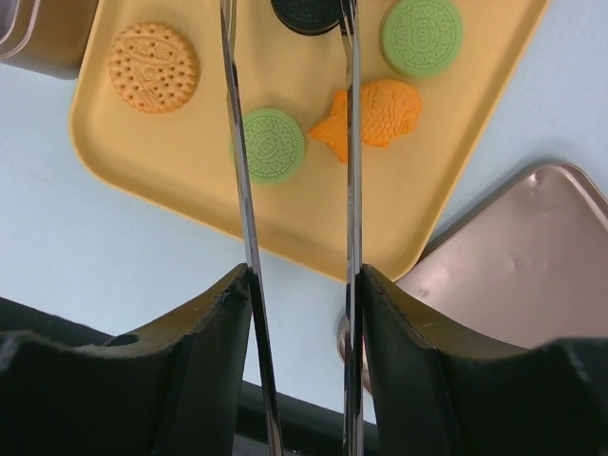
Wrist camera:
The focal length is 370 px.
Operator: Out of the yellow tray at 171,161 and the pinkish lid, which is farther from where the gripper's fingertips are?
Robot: The pinkish lid
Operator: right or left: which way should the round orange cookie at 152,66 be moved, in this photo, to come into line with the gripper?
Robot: Right
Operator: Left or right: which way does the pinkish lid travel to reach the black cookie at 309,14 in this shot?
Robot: Left
